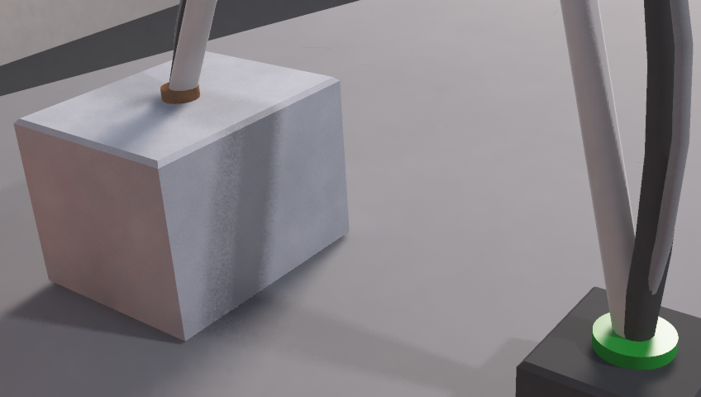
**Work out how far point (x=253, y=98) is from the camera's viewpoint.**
I'd estimate 41.1 centimeters.

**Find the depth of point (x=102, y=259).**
40.3 centimeters.

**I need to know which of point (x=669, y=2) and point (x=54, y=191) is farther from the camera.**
Point (x=54, y=191) is farther.

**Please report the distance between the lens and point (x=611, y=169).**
31.5 centimeters, roughly.

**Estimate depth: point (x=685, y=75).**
Maybe 28.3 centimeters.

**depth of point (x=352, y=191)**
About 50.9 centimeters from the camera.

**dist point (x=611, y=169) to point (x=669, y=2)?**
It comes to 5.7 centimeters.

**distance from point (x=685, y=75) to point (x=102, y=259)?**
I'd say 24.3 centimeters.

